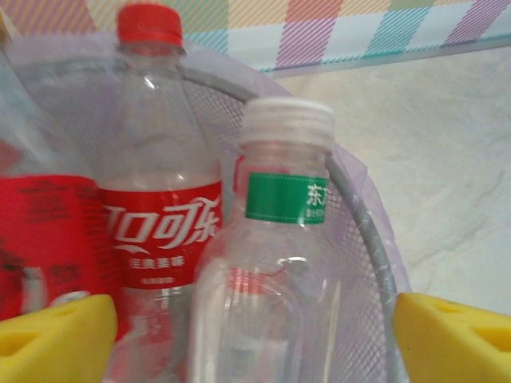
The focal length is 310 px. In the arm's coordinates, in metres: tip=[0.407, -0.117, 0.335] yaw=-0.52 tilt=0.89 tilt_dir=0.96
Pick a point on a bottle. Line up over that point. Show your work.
Bottle: at (265, 310)
Going straight down, the gripper lands at: (243, 317)
Offset right in the image ≈ 0.009 m
Offset up in the image ≈ 0.003 m
Image right, in the arm's axes = (cos(yaw), sin(yaw)) = (cos(-0.52), sin(-0.52)) = (0.868, -0.497)
Image up, in the arm's axes = (-sin(yaw), cos(yaw)) = (0.497, 0.868)
Move = offset right · image right + offset up · image up = 0.009 · (0.868, -0.497) + 0.003 · (0.497, 0.868) = (0.009, -0.002) m
Goal = tip + move = (0.407, -0.117) + (0.009, -0.002) = (0.416, -0.119) m
Length of the move = √(0.009² + (-0.002)²) = 0.009 m
Lined up already (within 0.02 m)? 0.009 < 0.02, so yes
